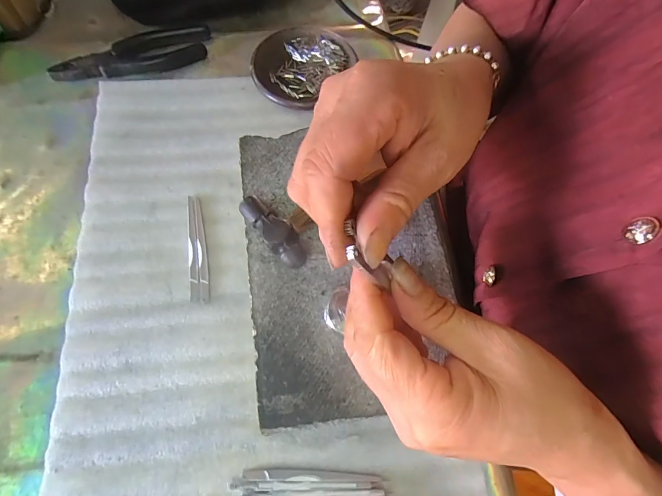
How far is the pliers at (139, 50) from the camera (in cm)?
39.4
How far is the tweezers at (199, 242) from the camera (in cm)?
32.9
